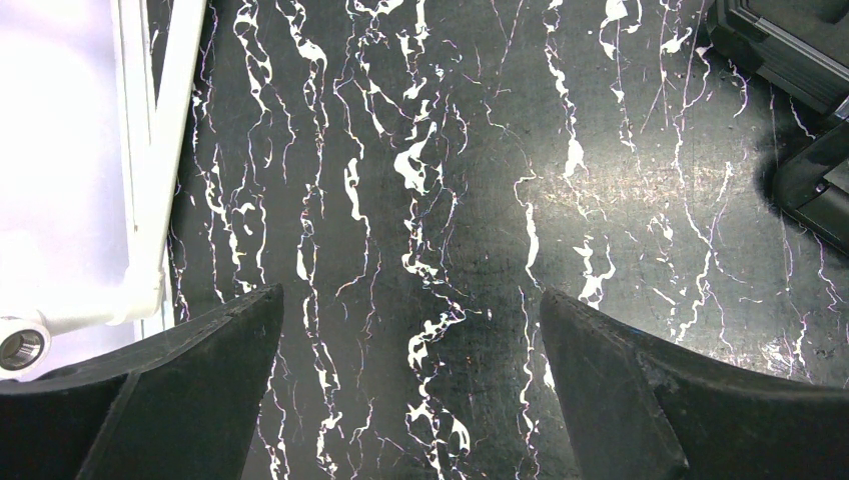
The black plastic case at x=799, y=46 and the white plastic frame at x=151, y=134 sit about 49cm from each other.
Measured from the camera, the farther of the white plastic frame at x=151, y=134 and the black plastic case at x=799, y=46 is the white plastic frame.
